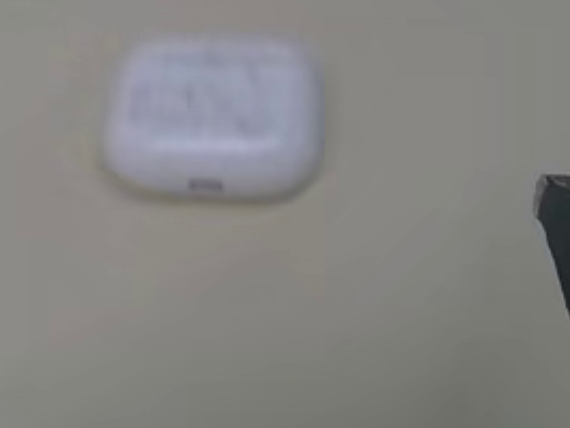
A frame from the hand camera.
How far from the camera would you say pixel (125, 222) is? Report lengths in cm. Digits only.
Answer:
19.5
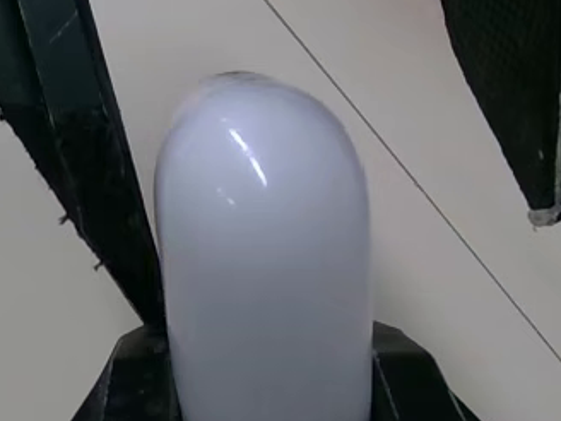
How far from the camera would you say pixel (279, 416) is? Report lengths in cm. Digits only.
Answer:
6.6
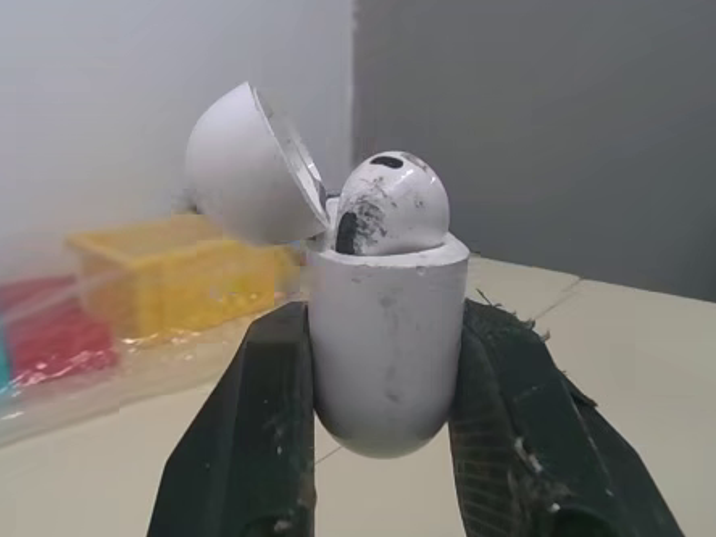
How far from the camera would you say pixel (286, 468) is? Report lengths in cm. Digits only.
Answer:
6.2
